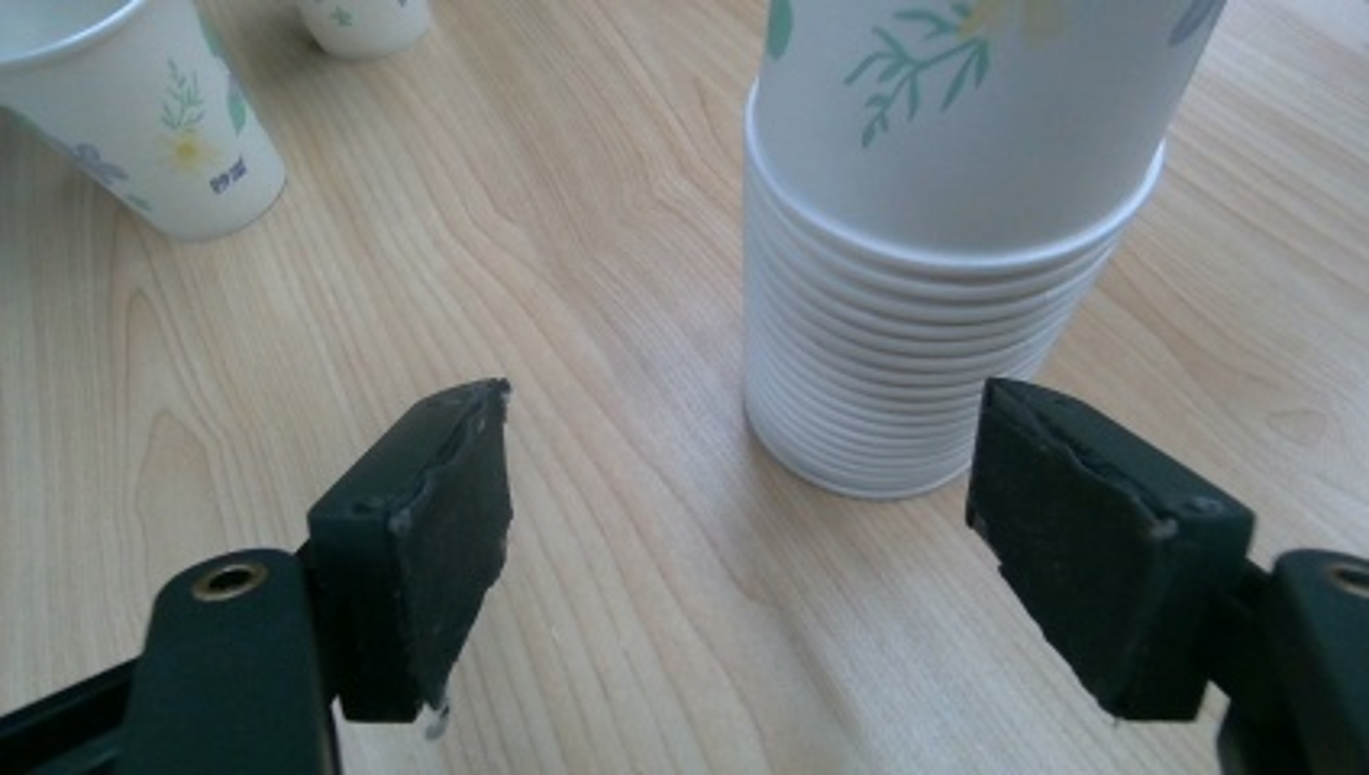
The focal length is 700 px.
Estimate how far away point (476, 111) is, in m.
0.288
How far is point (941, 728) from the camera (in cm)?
16.0
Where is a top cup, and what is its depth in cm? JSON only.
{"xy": [963, 121], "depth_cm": 9.2}
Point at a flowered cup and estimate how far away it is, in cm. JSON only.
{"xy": [117, 75], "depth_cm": 20.4}
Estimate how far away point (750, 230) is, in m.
0.142
